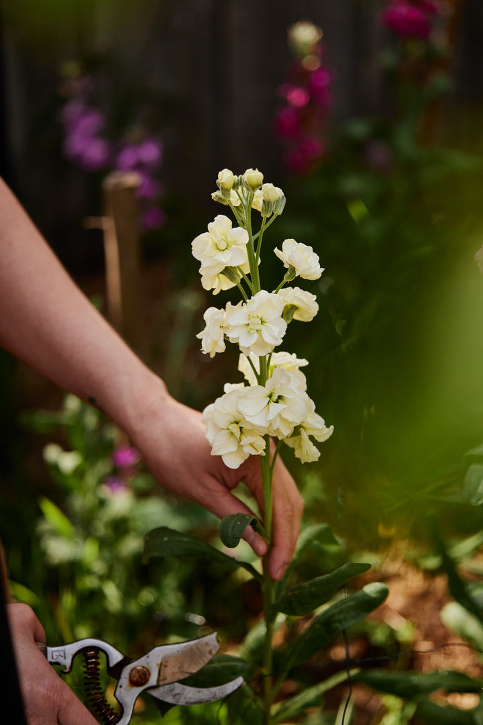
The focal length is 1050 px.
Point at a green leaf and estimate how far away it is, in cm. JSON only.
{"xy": [189, 548], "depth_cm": 74.5}
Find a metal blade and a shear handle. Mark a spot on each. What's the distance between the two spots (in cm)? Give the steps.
Metal blade: pixel (193, 692), depth ~ 69.6 cm
Shear handle: pixel (80, 645), depth ~ 69.7 cm
Difference across the image ~ 8.1 cm
Depth difference = 69.7 - 69.6 = 0.1 cm
Straight-line distance = sqrt(difference across the image**2 + depth difference**2) = sqrt(8.1**2 + 0.1**2) = 8.1 cm
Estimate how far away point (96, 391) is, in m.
0.81
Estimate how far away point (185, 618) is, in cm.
107.8
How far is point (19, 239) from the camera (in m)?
0.83
